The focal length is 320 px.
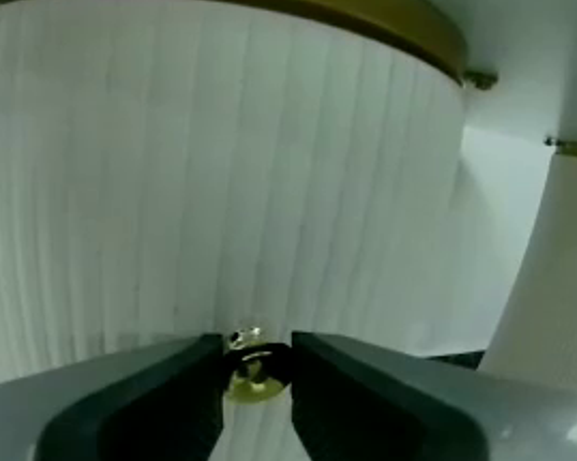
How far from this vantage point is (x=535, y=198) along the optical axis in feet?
2.767

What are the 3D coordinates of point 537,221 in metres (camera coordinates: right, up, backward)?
(0.493, 0.003, -0.563)

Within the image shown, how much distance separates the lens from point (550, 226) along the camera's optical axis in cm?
51.7

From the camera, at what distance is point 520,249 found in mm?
895

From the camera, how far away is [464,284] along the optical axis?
2.880 ft

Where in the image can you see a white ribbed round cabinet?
(204,170)

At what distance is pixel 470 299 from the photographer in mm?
904

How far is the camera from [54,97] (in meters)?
0.074

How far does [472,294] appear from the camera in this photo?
2.958 feet

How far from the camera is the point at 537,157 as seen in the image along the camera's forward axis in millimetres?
792

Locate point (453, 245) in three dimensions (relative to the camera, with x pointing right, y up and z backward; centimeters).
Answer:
(43.9, -4.8, -82.4)

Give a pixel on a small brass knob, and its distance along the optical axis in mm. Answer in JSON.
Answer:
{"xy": [254, 376], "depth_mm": 105}
